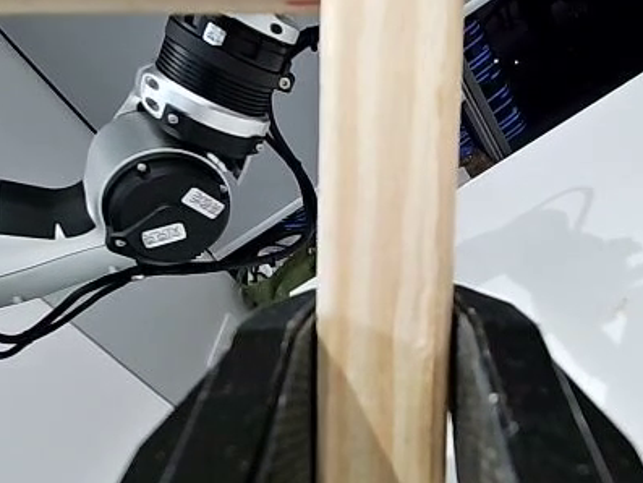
### Which lies at the greater depth: point (201, 235) or point (425, 117)? Answer in a sentence.
It's point (201, 235).

### Verify: point (515, 196) has smaller depth from the camera than point (483, 355). Return a boolean.
false

### How far is point (428, 375) from me, looking through this camera? Tell me briefly.
0.076 metres, roughly.

### From this vantage point, how far off is point (548, 164)? Tell me briefly.
Roughly 0.500 metres.

### Find the real distance, not the image one, between point (515, 196) and point (201, 235). Tell me briefly.
Roughly 0.335 metres in a straight line.

### Give an estimate of the distance between point (284, 70) and point (483, 355). Tell me briefly.
Somewhere around 0.250 metres.

